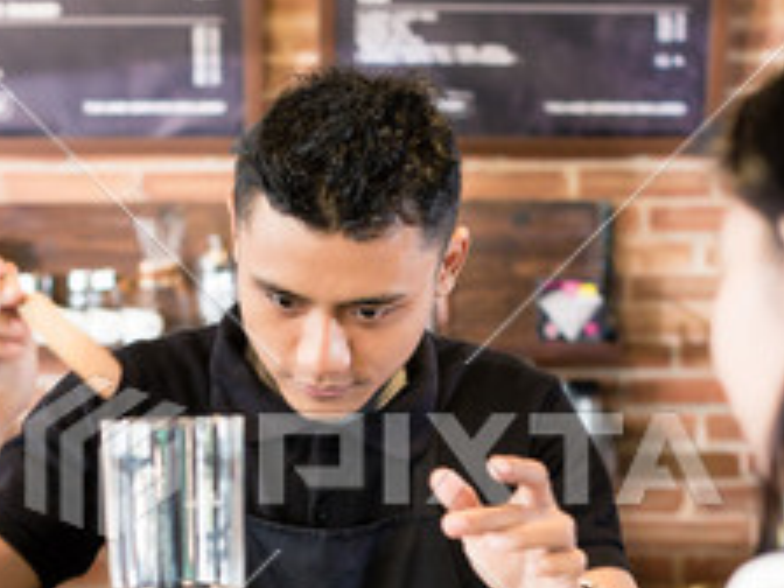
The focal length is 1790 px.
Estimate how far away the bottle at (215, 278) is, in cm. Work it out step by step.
Endpoints: (215, 234), (215, 323)
Physical span ≈ 15.8 cm
Apparent span = 323 − 234 = 89 px
Distance from the camera = focal length × physical span ÷ apparent span = 1790 × 15.8 ÷ 89 = 317.8 cm
